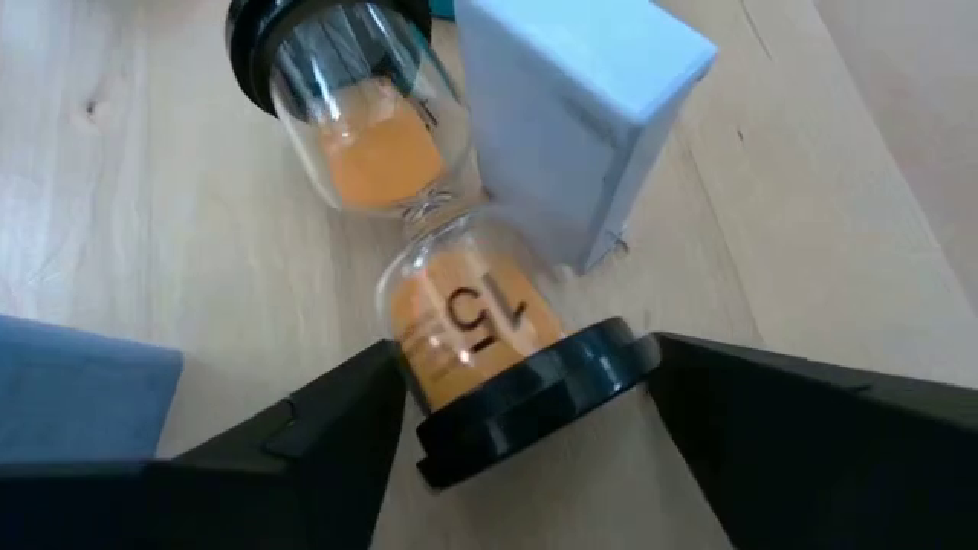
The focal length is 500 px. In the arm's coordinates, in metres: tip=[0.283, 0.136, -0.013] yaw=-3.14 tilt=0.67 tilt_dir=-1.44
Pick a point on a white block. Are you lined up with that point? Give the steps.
White block: pixel (589, 107)
Going straight down, the gripper lands at: (535, 357)
Gap right in the image ≈ 0.007 m
Gap up in the image ≈ 0.024 m
Image right, in the arm's axes = (cos(yaw), sin(yaw)) = (cos(-3.14), sin(-3.14)) = (-1.000, -0.002)
Image up, in the arm's axes = (-sin(yaw), cos(yaw)) = (0.002, -1.000)
Move = gap right × image right + gap up × image up = 0.007 × (-1.000, -0.002) + 0.024 × (0.002, -1.000) = (-0.007, -0.024) m
Target = tip + move = (0.283, 0.136) + (-0.007, -0.024) = (0.276, 0.112) m
Length of the move = √((-0.007)² + (-0.024)²) = 0.025 m
Lined up (within 0.02 m)? 0.025 ≥ 0.02, so no
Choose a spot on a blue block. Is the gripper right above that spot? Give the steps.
Blue block: pixel (77, 397)
Going straight down, the gripper lands at: (535, 357)
Gap right in the image ≈ -0.085 m
Gap up in the image ≈ -0.010 m
Image right, in the arm's axes = (cos(yaw), sin(yaw)) = (cos(-3.14), sin(-3.14)) = (-1.000, -0.002)
Image up, in the arm's axes = (-sin(yaw), cos(yaw)) = (0.002, -1.000)
Move = gap right × image right + gap up × image up = -0.085 × (-1.000, -0.002) + (-0.010) × (0.002, -1.000) = (0.085, 0.010) m
Target = tip + move = (0.283, 0.136) + (0.085, 0.010) = (0.368, 0.146) m
Length of the move = √(0.085² + 0.010²) = 0.086 m
Lined up (within 0.02 m)? 0.086 ≥ 0.02, so no
